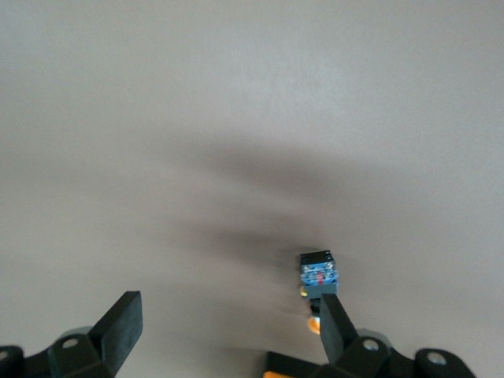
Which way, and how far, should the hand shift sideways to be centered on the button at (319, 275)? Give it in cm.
right: 7.8cm
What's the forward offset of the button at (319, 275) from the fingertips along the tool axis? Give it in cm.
13.8cm
